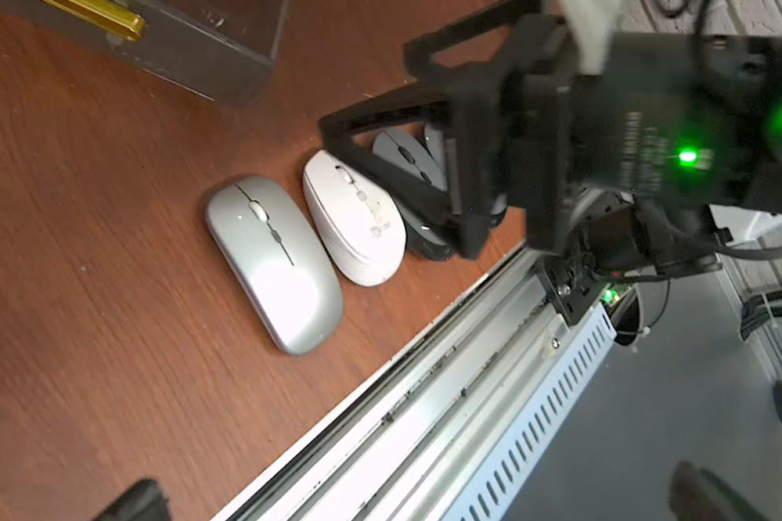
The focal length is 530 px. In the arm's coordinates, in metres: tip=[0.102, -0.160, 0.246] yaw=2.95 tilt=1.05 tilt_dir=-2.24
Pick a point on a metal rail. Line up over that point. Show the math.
Metal rail: pixel (419, 441)
Where the gripper would land: (135, 457)
Error right in the picture ≈ 0.184 m
Error up in the picture ≈ 0.005 m
Picture right, in the arm's axes = (cos(yaw), sin(yaw)) = (cos(2.95), sin(2.95)) = (-0.982, 0.190)
Picture up, in the arm's axes = (-sin(yaw), cos(yaw)) = (-0.190, -0.982)
Move = error right × picture right + error up × picture up = 0.184 × (-0.982, 0.190) + 0.005 × (-0.190, -0.982) = (-0.182, 0.030) m
Goal = tip + move = (0.102, -0.160) + (-0.182, 0.030) = (-0.080, -0.130) m
Distance to move = √((-0.182)² + 0.030²) = 0.184 m
Lined up before the move (within 0.02 m)? 0.184 ≥ 0.02, so no
